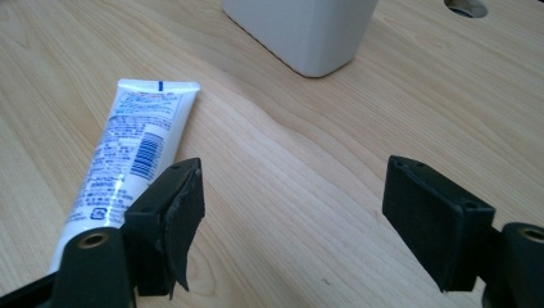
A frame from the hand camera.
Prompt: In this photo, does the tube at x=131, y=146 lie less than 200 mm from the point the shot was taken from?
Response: yes

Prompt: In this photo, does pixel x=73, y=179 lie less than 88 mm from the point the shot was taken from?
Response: no

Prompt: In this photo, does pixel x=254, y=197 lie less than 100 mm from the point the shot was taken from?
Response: no

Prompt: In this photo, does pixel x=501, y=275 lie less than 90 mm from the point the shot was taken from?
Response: yes

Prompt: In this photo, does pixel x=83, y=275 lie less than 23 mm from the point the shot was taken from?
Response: no

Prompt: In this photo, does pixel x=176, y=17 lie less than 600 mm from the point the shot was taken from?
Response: yes

